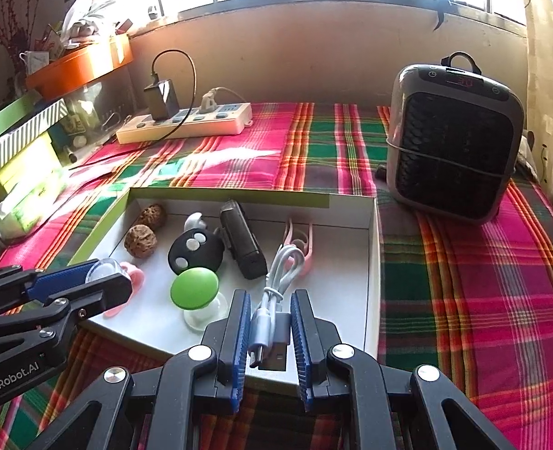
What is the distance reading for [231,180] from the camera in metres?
0.310

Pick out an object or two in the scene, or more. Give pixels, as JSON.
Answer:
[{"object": "cable", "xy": [269, 323]}]

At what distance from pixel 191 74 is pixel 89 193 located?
36.5 cm

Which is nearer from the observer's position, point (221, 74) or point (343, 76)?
point (343, 76)

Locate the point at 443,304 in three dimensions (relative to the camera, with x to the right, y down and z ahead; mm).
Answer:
(122, 57, 173)

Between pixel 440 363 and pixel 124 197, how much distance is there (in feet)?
1.006

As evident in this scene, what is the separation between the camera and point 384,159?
318 millimetres

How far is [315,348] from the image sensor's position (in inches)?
3.16

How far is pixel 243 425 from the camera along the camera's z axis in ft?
0.434

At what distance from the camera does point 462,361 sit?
0.139 meters

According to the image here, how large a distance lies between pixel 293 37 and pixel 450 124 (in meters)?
0.412

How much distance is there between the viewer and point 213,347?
8.2cm

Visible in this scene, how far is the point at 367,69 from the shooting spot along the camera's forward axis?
458mm

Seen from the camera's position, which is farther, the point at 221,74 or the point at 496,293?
the point at 221,74

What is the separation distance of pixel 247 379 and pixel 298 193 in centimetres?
14.4

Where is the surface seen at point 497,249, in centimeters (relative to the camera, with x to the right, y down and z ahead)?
(20.3, 2.1, 19.8)

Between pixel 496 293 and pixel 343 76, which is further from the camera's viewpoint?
pixel 343 76

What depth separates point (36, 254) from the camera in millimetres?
259
